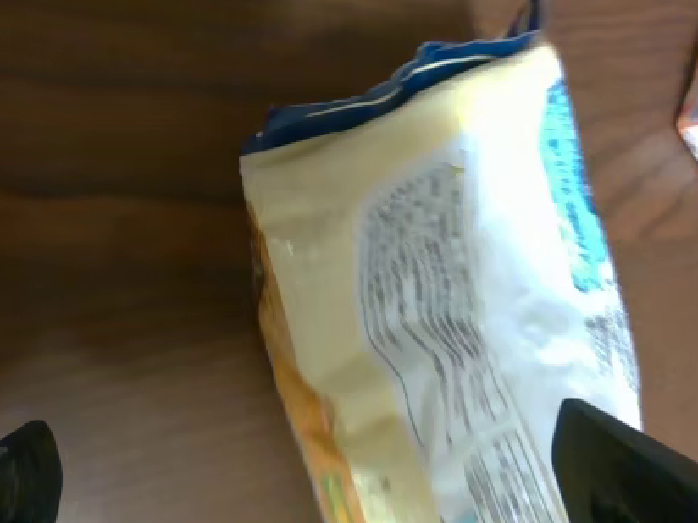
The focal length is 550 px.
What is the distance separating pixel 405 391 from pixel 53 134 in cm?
10.0

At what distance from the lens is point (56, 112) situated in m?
0.123

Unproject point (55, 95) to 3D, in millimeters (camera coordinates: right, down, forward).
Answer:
(-70, -39, 123)

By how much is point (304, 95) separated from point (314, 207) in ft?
0.203

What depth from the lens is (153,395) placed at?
0.445 feet

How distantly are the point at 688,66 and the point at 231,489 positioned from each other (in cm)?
32.5

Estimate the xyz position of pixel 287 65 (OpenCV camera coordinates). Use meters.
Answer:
(-0.019, -0.058, 0.162)

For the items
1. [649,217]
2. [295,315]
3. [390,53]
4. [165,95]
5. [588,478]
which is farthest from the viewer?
[649,217]

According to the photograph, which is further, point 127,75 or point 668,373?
point 668,373

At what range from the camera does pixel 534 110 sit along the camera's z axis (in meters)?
0.140

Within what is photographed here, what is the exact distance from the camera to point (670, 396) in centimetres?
29.8

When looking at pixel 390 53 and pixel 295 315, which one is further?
pixel 390 53

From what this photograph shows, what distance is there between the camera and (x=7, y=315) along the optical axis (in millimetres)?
116

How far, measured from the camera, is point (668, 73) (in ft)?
1.001

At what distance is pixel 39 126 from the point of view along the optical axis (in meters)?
0.121

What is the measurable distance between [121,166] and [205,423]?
71 mm

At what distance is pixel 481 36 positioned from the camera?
0.708ft

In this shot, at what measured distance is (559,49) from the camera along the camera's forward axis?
0.808ft

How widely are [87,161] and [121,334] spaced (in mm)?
43

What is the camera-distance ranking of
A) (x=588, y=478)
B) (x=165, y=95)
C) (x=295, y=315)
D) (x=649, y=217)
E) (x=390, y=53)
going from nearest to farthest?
(x=588, y=478) → (x=295, y=315) → (x=165, y=95) → (x=390, y=53) → (x=649, y=217)

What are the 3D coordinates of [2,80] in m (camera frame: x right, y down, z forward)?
(-0.078, -0.041, 0.116)

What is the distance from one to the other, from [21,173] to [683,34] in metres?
0.340
